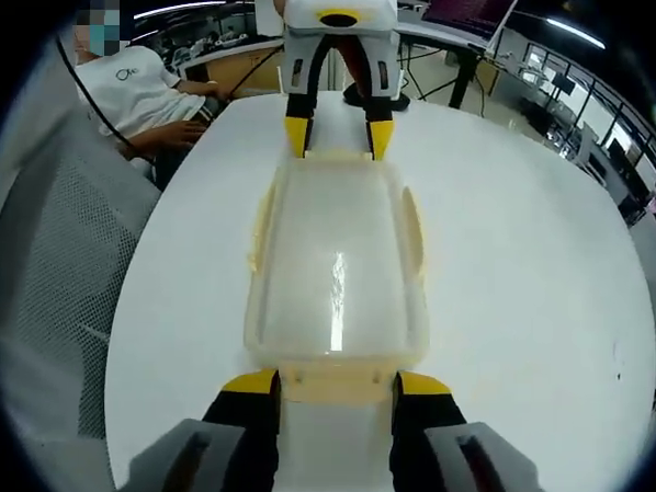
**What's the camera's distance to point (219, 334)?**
I'd estimate 0.133 m.

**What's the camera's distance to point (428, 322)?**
I'd estimate 0.137 m.

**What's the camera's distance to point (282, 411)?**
I'd estimate 0.108 m.

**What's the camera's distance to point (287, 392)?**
I'd estimate 0.107 m.

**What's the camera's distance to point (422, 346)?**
I'd estimate 0.128 m.

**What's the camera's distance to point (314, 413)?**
I'd estimate 0.108 m.

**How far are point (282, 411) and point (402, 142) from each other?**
~0.287 m

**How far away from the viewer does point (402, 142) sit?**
Estimated at 0.249 m.

